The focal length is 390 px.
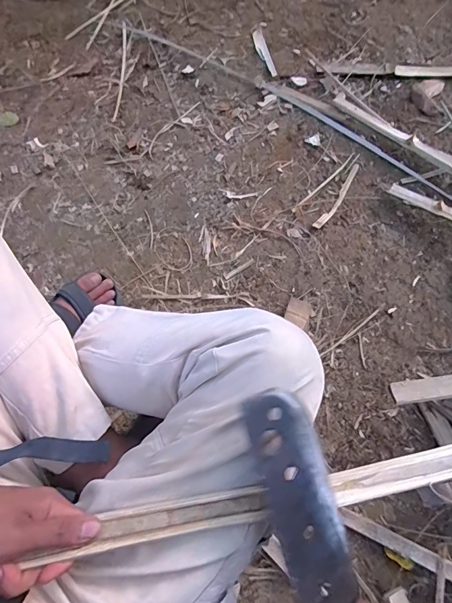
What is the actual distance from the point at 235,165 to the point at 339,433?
0.57m

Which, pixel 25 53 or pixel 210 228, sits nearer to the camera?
pixel 210 228

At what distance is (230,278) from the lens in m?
0.75

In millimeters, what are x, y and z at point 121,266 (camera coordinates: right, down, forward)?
(-202, -68, 744)

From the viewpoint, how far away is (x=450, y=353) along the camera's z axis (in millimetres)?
723

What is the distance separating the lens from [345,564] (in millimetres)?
346

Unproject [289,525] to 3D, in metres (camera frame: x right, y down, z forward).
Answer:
(0.053, 0.185, 0.318)

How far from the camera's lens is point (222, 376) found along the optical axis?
0.38m

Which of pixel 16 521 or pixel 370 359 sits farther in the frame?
pixel 370 359

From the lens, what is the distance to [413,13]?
3.364 ft

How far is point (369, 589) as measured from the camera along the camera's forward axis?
58.5 centimetres

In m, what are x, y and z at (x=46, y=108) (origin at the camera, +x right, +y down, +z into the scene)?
(-0.412, -0.441, 0.883)

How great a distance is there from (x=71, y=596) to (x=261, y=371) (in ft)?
0.82

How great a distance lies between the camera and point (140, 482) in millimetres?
351

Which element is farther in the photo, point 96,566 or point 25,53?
point 25,53

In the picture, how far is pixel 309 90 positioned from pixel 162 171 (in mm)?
412

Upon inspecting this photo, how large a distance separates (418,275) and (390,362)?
194 mm

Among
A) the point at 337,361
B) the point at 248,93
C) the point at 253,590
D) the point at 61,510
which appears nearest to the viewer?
the point at 61,510

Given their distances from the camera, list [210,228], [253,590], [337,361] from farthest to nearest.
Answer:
[210,228] > [337,361] > [253,590]

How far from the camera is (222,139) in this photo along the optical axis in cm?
85.5

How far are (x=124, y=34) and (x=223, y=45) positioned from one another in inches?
9.79

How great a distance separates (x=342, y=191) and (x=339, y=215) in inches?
2.41

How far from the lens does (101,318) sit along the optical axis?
544 millimetres
